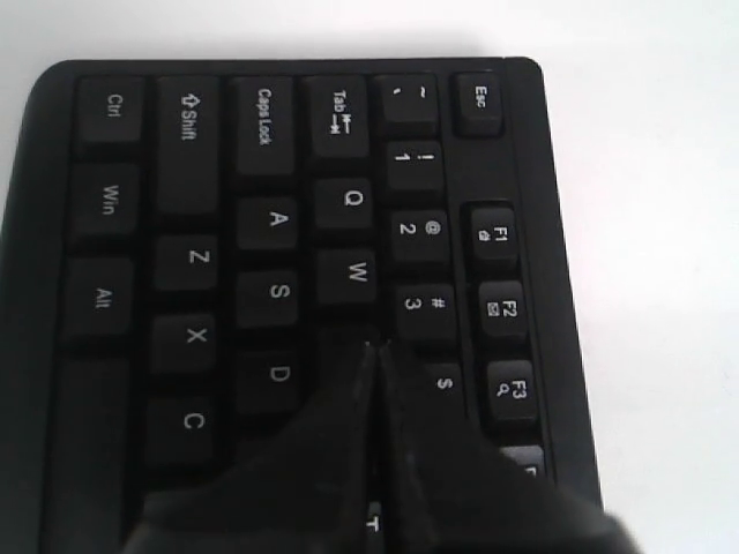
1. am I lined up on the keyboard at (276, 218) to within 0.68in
No.
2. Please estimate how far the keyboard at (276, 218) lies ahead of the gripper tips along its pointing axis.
About 34mm along the axis.
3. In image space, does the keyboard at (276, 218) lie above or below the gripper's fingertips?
In the picture, the keyboard at (276, 218) is above the gripper's fingertips.
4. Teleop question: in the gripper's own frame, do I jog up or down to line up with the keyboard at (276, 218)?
Move the gripper up.
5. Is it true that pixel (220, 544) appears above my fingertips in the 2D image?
No.
